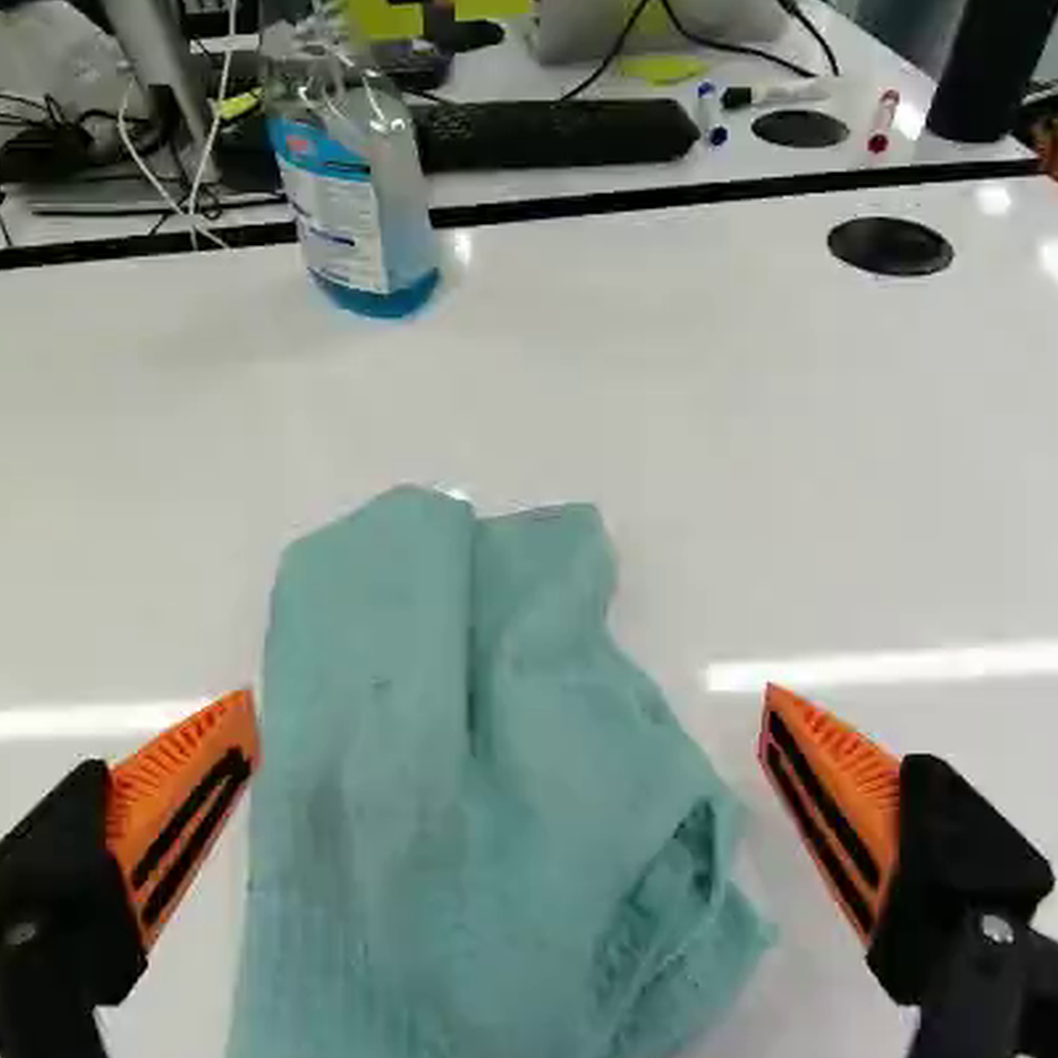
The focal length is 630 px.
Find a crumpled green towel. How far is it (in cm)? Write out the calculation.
Location: (461, 834)
Edge pixels: (249, 821), (736, 866)
Apparent size = √((736 - 249)² + (866 - 821)²) = 489 px
True size ≈ 16.9 cm
Depth = focal length · true size / apparent size = 630 · 16.9 / 489 = 21.8 cm
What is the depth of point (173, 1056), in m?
0.21
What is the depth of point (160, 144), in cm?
55.4
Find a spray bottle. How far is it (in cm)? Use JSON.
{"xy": [342, 175], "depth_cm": 39.2}
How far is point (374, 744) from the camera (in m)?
0.23
